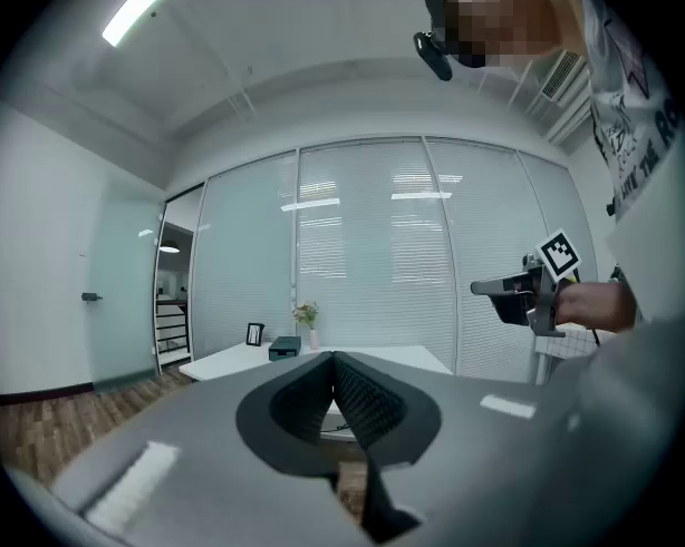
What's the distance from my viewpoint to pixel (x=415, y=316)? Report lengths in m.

~1.042 meters

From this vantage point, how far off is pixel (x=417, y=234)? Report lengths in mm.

~1106 millimeters

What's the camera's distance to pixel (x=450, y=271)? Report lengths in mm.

~1045 millimeters

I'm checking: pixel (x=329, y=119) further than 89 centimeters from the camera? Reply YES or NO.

YES

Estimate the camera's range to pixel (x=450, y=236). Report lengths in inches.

~41.9 inches

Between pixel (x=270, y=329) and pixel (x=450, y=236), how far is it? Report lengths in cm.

~146.1 centimeters

